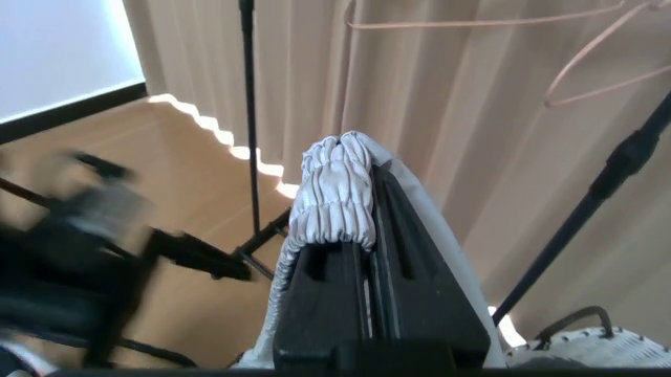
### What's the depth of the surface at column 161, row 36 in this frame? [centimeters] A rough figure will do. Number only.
127

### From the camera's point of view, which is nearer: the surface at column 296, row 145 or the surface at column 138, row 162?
surface at column 296, row 145

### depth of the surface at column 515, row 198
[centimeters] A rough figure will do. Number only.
85

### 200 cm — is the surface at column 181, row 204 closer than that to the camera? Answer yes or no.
yes

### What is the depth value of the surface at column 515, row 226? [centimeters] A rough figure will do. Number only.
90

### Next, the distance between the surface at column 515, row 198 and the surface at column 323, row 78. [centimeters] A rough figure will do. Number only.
60

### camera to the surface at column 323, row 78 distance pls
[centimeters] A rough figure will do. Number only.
97

